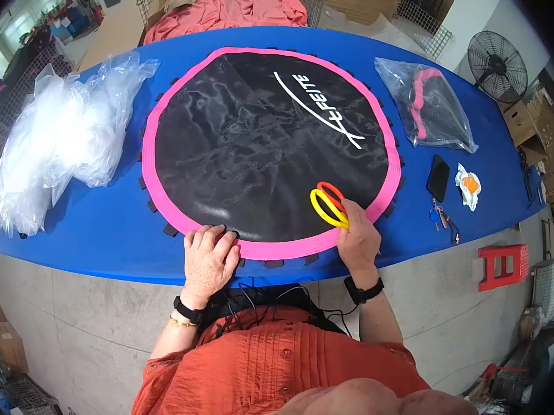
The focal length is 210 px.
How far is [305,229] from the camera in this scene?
460mm

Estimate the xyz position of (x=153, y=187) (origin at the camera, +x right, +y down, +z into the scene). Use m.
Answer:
(-0.296, -0.051, 0.453)

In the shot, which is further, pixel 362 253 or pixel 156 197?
pixel 156 197

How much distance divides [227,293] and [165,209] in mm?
254

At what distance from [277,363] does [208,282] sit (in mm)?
215

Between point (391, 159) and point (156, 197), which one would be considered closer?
point (156, 197)

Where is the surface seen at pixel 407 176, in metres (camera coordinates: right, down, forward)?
(0.372, -0.088, 0.522)

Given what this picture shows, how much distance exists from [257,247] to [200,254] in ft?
0.39

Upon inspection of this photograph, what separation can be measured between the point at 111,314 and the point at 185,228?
1.16 meters

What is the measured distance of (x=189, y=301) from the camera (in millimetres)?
364

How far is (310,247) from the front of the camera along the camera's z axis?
441mm

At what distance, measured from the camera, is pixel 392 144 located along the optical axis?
20.90 inches

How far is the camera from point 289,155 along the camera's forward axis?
50.5cm

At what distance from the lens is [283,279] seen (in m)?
0.51

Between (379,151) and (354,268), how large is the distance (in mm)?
322

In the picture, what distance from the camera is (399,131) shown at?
0.57 metres

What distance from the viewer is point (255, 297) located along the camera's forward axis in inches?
19.88

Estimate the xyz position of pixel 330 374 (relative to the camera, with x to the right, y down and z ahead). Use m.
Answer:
(0.070, 0.201, 0.196)

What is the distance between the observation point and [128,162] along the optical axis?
18.20 inches

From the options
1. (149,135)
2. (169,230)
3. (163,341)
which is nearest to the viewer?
(163,341)

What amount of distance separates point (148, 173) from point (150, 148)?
8.3cm

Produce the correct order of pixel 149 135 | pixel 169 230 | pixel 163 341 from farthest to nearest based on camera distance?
pixel 149 135 → pixel 169 230 → pixel 163 341

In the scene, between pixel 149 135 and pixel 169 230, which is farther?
pixel 149 135
